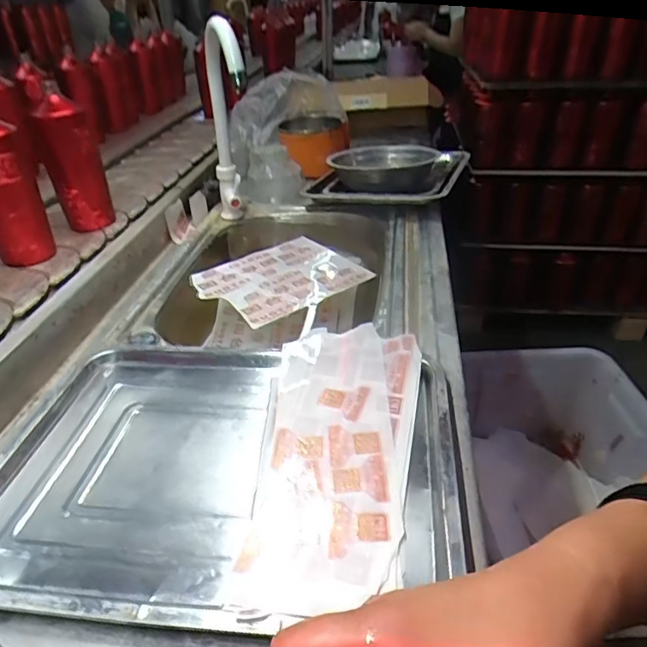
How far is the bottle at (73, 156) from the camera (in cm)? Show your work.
Opposite edges: (45, 82), (95, 231)
Real size ≈ 24.8 cm
Size in pixels = √((95 − 45)² + (231 − 82)²) = 157 px
Focal length ≈ 510 px
Depth = focal length × real size / size in pixels = 510 × 24.8 / 157 = 80.6 cm
